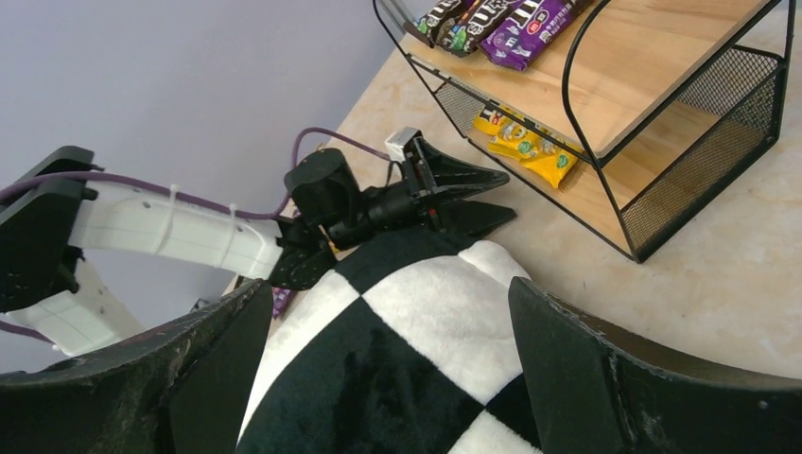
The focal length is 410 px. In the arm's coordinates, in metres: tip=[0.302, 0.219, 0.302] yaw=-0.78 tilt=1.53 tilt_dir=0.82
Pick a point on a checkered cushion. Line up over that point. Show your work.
Checkered cushion: pixel (388, 377)
Where the gripper would land: (586, 427)
Error right in the image ≈ -0.083 m
Error up in the image ≈ 0.012 m
Image right, in the arm's axes = (cos(yaw), sin(yaw)) = (cos(-0.78), sin(-0.78)) = (0.711, -0.703)
Image up, in the arm's axes = (-sin(yaw), cos(yaw)) = (0.703, 0.711)
Move = error right * image right + error up * image up = -0.083 * (0.711, -0.703) + 0.012 * (0.703, 0.711) = (-0.051, 0.067) m
New position = tip + move = (0.302, 0.219) + (-0.051, 0.067) = (0.251, 0.286) m
Length of the move = sqrt((-0.051)^2 + 0.067^2) = 0.084 m
Already lined up (within 0.02 m)? 0.084 >= 0.02, so no
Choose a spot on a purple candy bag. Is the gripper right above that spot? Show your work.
Purple candy bag: pixel (541, 18)
Where the gripper would land: (586, 427)
Error right in the image ≈ 0.085 m (measured parallel to the ground, though from here the point appears left of the landing spot)
Error up in the image ≈ 0.258 m
Image right, in the arm's axes = (cos(yaw), sin(yaw)) = (cos(-0.78), sin(-0.78)) = (0.711, -0.703)
Image up, in the arm's axes = (-sin(yaw), cos(yaw)) = (0.703, 0.711)
Move = error right * image right + error up * image up = 0.085 * (0.711, -0.703) + 0.258 * (0.703, 0.711) = (0.242, 0.124) m
New position = tip + move = (0.302, 0.219) + (0.242, 0.124) = (0.544, 0.343) m
Length of the move = sqrt(0.242^2 + 0.124^2) = 0.272 m
Lined up (within 0.02 m)? 0.272 >= 0.02, so no
